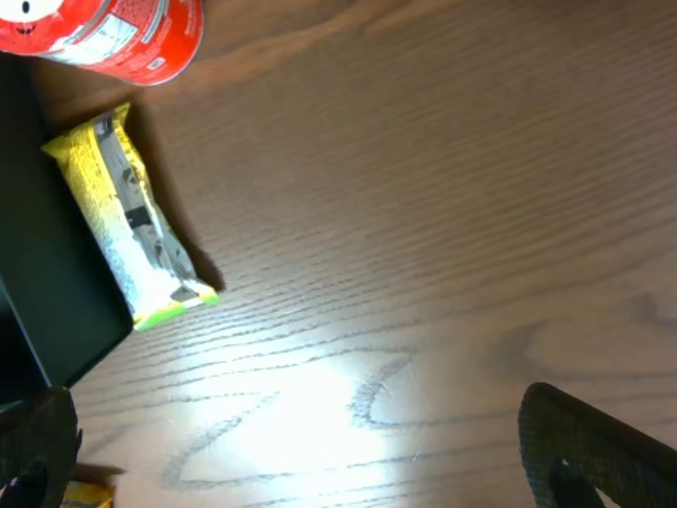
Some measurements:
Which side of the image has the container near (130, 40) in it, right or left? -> Left.
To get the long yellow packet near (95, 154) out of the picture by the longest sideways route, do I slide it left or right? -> Right.
